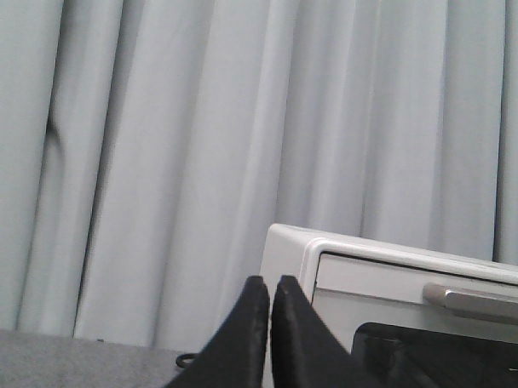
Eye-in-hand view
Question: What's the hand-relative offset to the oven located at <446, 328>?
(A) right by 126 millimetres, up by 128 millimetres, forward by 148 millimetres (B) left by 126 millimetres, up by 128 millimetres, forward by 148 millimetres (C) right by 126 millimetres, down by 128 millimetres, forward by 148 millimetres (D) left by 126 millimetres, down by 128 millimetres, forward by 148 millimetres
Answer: (C)

